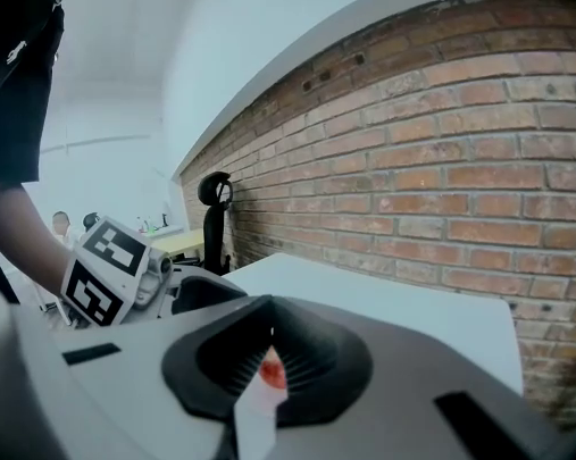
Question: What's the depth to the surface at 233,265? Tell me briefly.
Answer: 47.5 in from the camera.

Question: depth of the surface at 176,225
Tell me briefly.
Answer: 79.8 in from the camera.

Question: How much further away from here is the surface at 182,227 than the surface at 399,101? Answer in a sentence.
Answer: Depth difference is 66.2 in.

